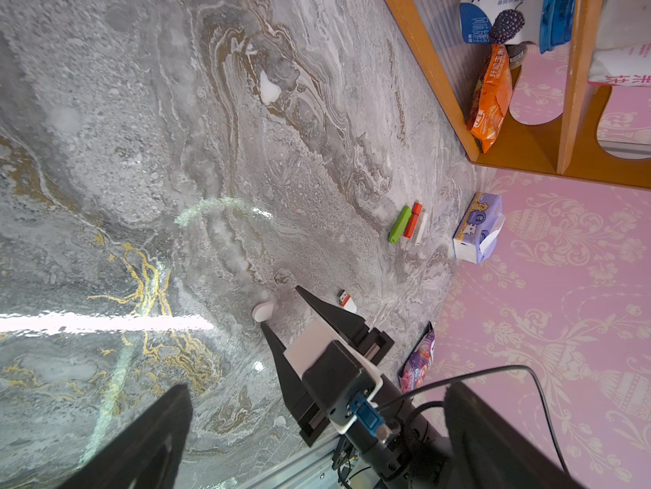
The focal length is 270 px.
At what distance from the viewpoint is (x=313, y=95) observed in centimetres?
23.9

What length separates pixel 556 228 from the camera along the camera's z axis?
0.721m

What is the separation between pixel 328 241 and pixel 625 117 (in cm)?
70.6

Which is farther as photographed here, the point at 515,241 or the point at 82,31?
the point at 515,241

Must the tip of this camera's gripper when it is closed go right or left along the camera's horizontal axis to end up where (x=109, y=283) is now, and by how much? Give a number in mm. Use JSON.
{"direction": "left", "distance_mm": 133}

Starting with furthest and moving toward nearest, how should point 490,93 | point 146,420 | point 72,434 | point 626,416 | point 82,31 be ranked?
point 626,416 → point 490,93 → point 72,434 → point 82,31 → point 146,420

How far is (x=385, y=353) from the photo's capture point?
0.235 m

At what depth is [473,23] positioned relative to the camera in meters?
0.335

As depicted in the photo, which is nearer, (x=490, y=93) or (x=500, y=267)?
(x=490, y=93)

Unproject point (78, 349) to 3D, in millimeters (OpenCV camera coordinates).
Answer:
(-154, 61, 166)

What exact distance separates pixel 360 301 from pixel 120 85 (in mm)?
359

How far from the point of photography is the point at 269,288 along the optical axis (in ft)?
0.888

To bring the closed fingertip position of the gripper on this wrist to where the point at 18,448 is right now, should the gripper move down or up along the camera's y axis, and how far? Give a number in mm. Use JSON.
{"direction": "down", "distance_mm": 65}

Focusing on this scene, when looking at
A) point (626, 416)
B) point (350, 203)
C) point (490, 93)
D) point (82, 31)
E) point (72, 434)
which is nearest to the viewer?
point (82, 31)

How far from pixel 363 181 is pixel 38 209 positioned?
28.1cm

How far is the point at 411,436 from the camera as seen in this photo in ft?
0.720

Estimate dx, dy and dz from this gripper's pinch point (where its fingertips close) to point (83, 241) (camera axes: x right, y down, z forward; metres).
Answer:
(-0.136, -0.051, 0.056)

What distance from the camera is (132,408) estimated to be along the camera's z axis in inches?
8.04

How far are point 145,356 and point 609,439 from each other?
35.57 inches

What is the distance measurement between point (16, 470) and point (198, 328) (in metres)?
0.121

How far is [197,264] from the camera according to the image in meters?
0.207

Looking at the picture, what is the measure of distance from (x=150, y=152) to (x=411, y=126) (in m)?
0.319

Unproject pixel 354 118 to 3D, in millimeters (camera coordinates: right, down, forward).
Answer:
(30, -123, 287)

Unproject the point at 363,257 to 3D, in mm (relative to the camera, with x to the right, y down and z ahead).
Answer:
(52, 17, 384)

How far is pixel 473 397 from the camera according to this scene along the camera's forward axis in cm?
8.4

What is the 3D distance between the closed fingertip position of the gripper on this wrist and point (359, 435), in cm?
15.5

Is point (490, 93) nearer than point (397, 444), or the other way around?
point (397, 444)
